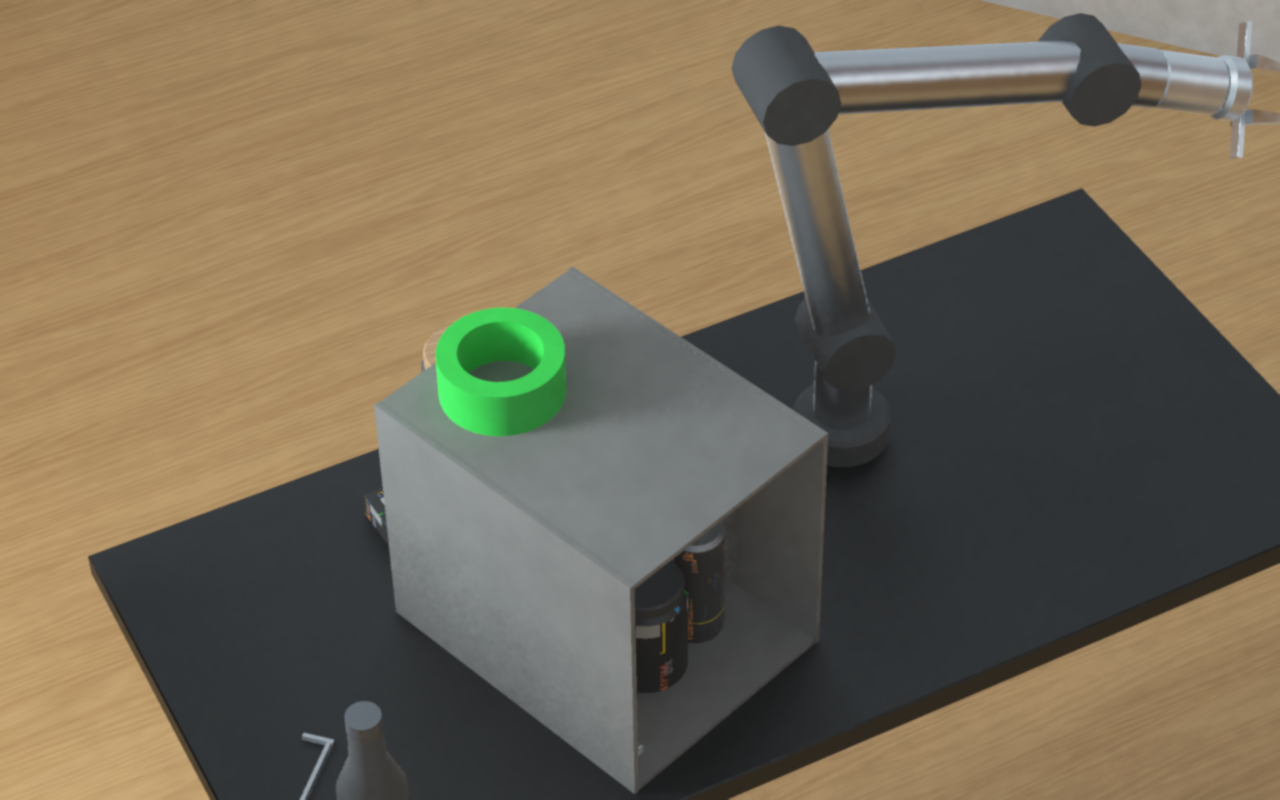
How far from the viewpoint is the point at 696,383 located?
2.667 metres

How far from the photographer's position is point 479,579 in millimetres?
2687

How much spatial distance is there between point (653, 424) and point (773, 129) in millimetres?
278

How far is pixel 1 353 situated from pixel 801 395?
1.802 meters

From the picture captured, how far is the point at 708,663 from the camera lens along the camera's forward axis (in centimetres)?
279.1

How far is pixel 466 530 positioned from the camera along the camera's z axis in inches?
104.49

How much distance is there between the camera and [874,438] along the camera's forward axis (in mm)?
2957

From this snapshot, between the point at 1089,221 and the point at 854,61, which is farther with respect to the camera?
the point at 1089,221

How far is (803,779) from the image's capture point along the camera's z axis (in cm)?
385.1

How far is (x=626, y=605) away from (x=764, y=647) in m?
0.319

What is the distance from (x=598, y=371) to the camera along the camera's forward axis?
2.680 m

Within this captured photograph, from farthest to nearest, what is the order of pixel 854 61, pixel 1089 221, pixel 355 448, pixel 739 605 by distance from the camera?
pixel 355 448 → pixel 1089 221 → pixel 739 605 → pixel 854 61

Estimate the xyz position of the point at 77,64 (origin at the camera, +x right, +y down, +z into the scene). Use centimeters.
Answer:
(-91.3, -54.4, 490.3)

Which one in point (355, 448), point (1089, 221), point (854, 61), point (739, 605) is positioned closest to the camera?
point (854, 61)

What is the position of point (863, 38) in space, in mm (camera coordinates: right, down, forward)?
(364, -589, 4924)

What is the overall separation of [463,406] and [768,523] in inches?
12.85

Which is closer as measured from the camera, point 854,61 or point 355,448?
point 854,61

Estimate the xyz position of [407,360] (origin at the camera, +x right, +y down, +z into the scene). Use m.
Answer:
(-0.339, -0.058, 4.404)

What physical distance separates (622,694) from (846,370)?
0.448 m

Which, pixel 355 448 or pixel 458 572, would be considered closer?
pixel 458 572

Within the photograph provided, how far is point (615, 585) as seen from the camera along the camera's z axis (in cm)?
251.2

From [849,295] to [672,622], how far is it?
0.365m

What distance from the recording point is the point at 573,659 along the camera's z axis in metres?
2.638
